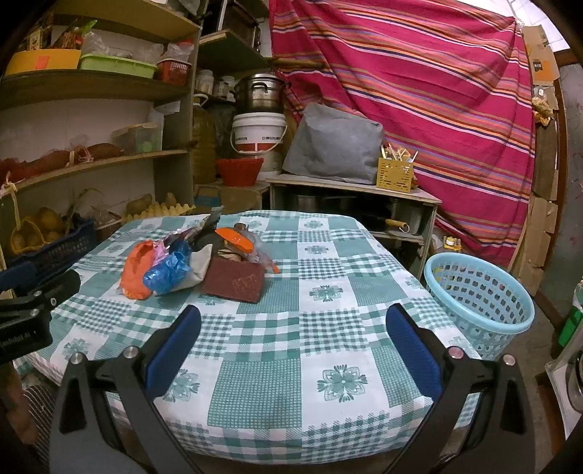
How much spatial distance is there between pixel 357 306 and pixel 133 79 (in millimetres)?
919

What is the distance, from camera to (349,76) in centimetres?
100.1

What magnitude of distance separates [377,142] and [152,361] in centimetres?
102.9

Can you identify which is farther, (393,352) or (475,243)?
(475,243)

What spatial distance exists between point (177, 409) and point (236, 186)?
0.94 metres

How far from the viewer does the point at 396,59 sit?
34.58 inches

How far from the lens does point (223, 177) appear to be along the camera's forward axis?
976 mm

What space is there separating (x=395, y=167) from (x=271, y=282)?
77.1 cm

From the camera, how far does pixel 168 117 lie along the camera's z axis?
820 millimetres

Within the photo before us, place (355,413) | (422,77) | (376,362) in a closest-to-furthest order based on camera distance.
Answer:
(355,413) → (376,362) → (422,77)

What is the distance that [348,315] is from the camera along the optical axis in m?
0.27

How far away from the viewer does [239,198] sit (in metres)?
0.90

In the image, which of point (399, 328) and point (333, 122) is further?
point (333, 122)

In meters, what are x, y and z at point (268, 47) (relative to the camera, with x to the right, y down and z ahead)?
(-0.155, -1.250, 1.059)

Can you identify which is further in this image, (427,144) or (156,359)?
(427,144)

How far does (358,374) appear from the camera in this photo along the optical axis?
185mm

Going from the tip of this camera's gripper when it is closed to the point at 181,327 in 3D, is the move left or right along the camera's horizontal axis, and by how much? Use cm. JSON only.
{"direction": "left", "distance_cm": 5.0}

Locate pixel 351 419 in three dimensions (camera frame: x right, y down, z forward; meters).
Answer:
(0.050, 0.153, 0.140)

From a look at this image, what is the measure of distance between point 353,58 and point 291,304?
132.4 cm

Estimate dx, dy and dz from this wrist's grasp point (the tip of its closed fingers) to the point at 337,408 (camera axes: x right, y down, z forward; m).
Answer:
(0.038, 0.110, 0.022)

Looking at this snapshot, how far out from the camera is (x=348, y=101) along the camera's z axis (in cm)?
108.3

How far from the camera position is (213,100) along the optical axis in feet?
3.47

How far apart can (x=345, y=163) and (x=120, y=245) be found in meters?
0.91

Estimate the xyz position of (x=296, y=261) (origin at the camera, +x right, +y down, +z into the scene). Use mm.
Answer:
(7, 40, 410)

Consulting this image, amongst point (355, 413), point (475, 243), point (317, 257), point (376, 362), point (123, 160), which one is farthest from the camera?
point (475, 243)

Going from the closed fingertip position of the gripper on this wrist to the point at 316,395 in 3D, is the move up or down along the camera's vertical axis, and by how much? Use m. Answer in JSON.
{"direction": "down", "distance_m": 0.103}

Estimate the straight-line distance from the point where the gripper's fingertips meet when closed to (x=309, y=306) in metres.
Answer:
0.17
